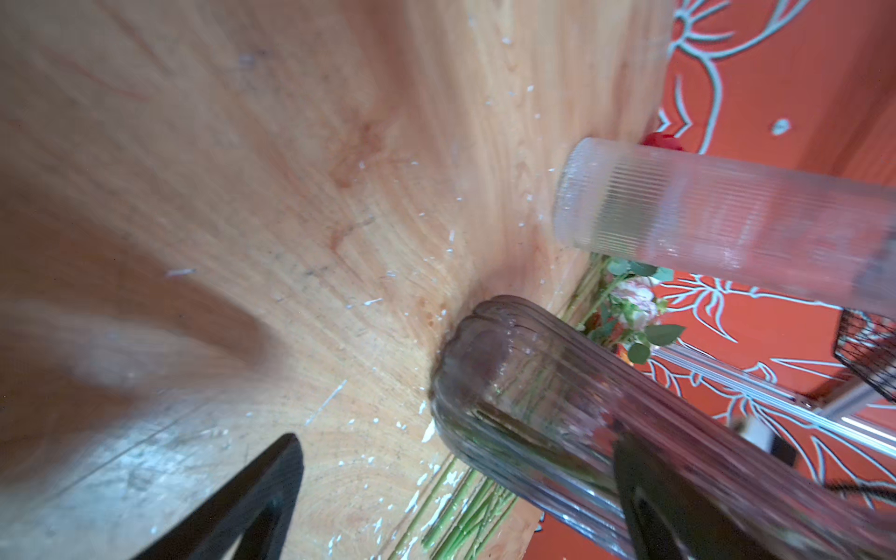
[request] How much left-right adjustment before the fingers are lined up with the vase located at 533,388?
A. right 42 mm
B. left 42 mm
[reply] A
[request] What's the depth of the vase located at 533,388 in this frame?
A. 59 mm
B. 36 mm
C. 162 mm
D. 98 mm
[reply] C
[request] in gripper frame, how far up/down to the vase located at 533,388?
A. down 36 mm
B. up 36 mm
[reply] A
